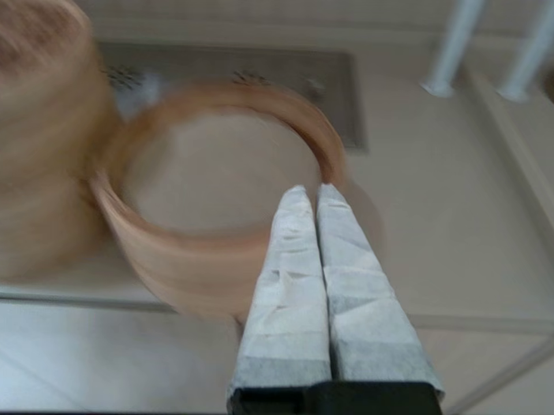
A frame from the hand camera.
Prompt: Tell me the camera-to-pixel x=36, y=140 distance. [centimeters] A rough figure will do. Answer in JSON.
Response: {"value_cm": 37}

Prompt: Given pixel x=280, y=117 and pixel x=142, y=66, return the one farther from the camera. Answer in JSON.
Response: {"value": "pixel x=142, y=66"}

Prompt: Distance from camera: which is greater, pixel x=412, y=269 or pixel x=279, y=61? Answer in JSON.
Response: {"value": "pixel x=279, y=61"}

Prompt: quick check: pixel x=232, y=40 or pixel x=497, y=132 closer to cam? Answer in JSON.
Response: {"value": "pixel x=497, y=132"}

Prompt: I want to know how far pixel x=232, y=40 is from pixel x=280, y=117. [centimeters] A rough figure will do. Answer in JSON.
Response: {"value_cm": 49}

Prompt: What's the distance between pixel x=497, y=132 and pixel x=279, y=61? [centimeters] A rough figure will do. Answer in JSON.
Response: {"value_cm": 47}

